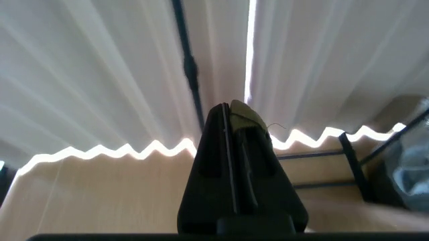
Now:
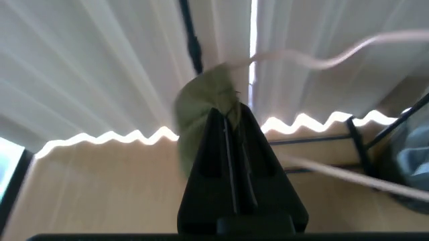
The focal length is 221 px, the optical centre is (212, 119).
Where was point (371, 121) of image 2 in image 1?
[364, 136]
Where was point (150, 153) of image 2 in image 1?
[141, 168]
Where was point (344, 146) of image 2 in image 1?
[338, 162]
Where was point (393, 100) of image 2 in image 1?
[383, 118]
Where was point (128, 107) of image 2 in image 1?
[119, 122]
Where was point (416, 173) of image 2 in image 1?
[411, 193]
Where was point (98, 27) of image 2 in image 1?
[91, 43]
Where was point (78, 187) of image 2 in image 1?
[64, 205]
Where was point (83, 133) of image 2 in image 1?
[71, 147]
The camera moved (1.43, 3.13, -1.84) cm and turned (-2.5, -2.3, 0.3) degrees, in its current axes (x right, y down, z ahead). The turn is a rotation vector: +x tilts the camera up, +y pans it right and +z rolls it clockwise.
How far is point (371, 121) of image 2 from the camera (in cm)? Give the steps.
In image 1: (364, 136)
Lens distortion: small
Without the rotation = (364, 136) rotated by (2.5, 2.3, -0.3) degrees = (377, 126)
Disparity in x = 377 − 371 = 6 px, too small to triangulate
Estimated depth ≈ 121.0 cm
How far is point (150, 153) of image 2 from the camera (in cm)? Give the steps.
In image 1: (141, 168)
Lens distortion: small
Without the rotation = (141, 168) rotated by (2.5, 2.3, -0.3) degrees = (151, 158)
Disparity in y = 158 − 153 = 5 px, too small to triangulate
Estimated depth ≈ 131.4 cm
